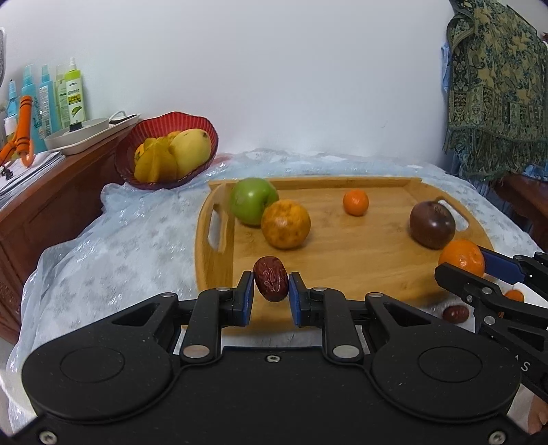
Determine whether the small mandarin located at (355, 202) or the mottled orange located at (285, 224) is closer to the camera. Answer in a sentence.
Comparing the small mandarin located at (355, 202) and the mottled orange located at (285, 224), the smaller distance from the camera belongs to the mottled orange.
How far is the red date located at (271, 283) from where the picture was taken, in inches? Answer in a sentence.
The distance from the camera to the red date located at (271, 283) is 5.8 inches.
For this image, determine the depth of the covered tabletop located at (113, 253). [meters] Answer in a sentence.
The covered tabletop located at (113, 253) lies at roughly 0.287 meters from the camera.
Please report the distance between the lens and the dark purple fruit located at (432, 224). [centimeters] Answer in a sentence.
The dark purple fruit located at (432, 224) lies at roughly 25.9 centimeters from the camera.
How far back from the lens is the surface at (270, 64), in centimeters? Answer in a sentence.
The surface at (270, 64) has a depth from the camera of 57.8 centimeters.
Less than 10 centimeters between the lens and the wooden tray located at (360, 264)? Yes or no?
no
